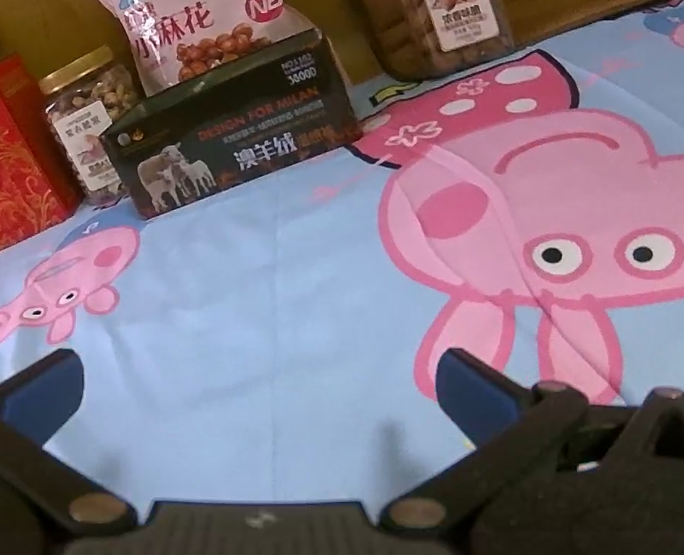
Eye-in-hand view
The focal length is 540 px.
(1) Depth reading at the spot at (371, 488) (centimetres)? Number only.
Solution: 17.8
(2) What's the distance from my viewpoint to the spot at (545, 466) (centimetres)? Number only.
Solution: 7.4
(3) Of the two, the spot at (109, 453) and the spot at (261, 259), which one is farther back?
Solution: spot at (261, 259)
(4) Of the two, the spot at (420, 143) and the spot at (91, 358), which one is farther back?
Solution: spot at (420, 143)
(5) In this picture, how far from the camera is the spot at (290, 100) (centimetres)? Number only.
Solution: 38.6
